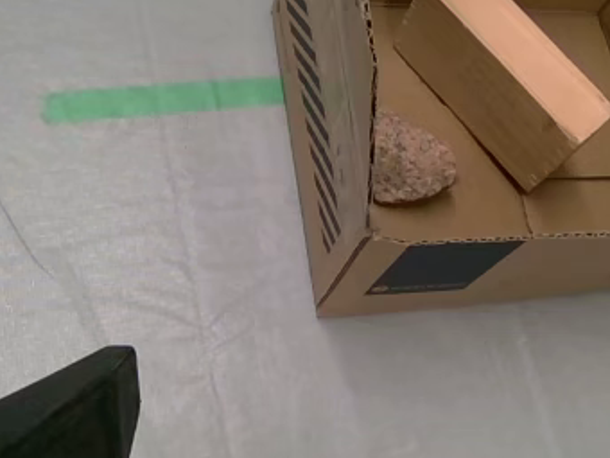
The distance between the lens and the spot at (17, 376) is 33.2 centimetres.
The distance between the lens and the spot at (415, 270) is 31.1 centimetres.
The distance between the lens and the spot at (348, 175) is 28.4 centimetres.
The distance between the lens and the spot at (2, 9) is 40.5 centimetres.
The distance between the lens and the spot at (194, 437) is 33.5 centimetres.
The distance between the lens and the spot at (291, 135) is 40.1 centimetres.
